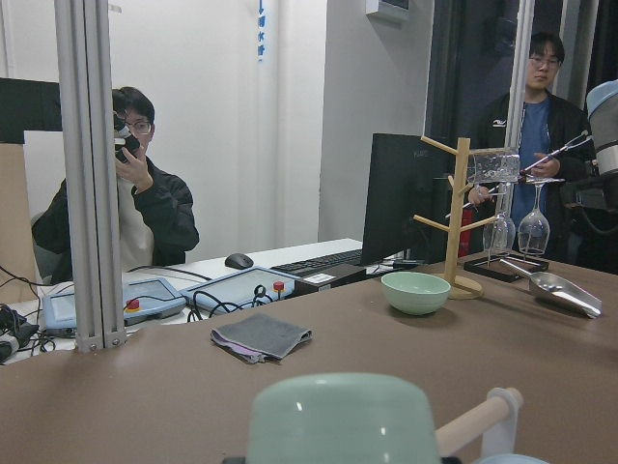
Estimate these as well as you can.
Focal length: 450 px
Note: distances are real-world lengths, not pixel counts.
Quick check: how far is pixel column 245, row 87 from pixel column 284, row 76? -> 0.29m.
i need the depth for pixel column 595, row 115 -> 0.77m.
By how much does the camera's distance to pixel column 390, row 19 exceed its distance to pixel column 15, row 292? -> 1.55m.
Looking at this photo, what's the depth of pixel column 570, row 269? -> 1.24m.
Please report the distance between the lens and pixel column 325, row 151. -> 2.55m.
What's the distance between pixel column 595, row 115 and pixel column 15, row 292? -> 1.34m.
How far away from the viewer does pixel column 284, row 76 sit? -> 2.64m.
